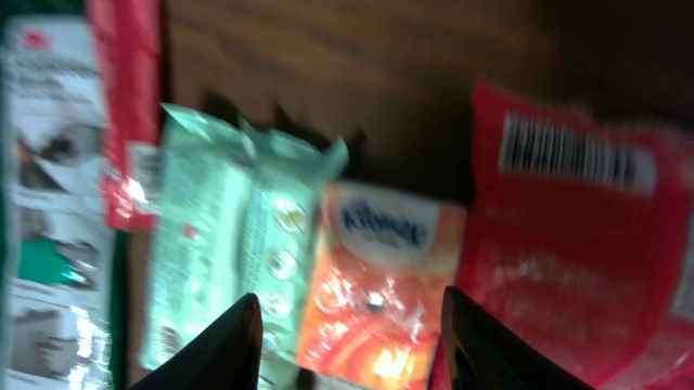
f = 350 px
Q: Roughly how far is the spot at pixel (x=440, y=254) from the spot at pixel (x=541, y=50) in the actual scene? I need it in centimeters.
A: Approximately 9.0 centimeters.
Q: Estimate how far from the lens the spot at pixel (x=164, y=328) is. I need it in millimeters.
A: The camera is 153 millimeters from the spot at pixel (x=164, y=328).
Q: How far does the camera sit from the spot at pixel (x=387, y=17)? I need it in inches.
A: Close to 5.8 inches.
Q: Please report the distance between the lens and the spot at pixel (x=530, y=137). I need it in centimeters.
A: It's 11.7 centimeters away.
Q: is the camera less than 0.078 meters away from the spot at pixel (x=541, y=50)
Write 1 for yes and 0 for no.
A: 0
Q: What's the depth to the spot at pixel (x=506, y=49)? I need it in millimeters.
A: Depth: 139 millimeters.
